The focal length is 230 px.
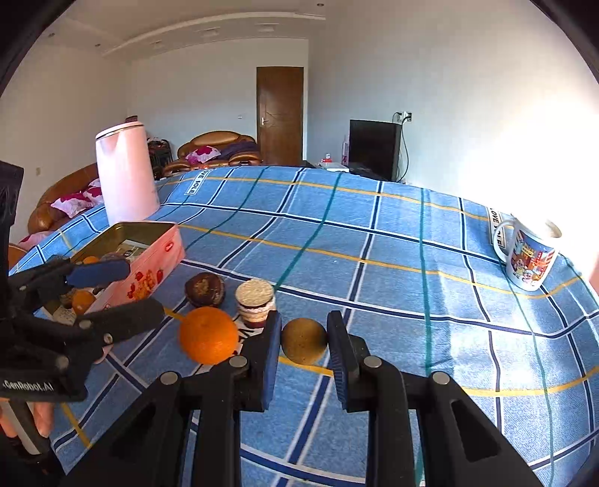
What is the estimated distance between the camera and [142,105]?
2.76 meters

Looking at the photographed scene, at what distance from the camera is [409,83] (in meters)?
1.16

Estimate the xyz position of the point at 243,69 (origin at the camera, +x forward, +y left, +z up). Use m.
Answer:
(3.012, 1.051, 3.385)

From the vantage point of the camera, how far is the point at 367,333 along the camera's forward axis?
0.602ft

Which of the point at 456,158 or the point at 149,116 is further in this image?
the point at 149,116

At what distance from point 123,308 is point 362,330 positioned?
0.581ft

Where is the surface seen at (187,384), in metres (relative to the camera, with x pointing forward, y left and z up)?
(0.065, 0.041, -0.045)

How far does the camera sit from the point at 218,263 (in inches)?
10.49

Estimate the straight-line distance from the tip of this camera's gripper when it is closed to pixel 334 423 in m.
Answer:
0.07

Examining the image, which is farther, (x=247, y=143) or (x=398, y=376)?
(x=247, y=143)

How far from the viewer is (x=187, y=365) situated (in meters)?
0.15

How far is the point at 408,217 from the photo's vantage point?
13.28 inches

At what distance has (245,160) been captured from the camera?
309.4cm

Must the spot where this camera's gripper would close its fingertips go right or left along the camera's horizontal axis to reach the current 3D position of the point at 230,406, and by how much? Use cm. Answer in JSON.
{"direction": "left", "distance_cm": 2.2}

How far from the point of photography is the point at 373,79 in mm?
1560

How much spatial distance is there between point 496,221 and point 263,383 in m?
0.44

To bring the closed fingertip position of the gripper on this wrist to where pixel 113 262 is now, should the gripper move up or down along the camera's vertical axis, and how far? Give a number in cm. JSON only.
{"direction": "up", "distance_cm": 3.3}

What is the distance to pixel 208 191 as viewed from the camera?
0.44m

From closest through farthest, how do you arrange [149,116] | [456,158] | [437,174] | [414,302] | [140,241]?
[414,302], [140,241], [456,158], [437,174], [149,116]

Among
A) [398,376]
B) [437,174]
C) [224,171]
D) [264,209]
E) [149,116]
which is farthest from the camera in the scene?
[149,116]

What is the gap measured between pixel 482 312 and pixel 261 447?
24.5cm

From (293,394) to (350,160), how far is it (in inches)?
85.71

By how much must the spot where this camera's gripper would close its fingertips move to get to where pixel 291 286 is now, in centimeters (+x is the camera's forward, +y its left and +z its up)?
(10.9, 1.2, 0.7)

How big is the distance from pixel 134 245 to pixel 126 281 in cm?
15.6

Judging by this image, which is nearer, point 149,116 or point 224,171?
point 224,171

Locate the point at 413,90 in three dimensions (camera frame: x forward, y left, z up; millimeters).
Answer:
(1155, -781, 1176)

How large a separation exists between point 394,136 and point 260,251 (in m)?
1.44
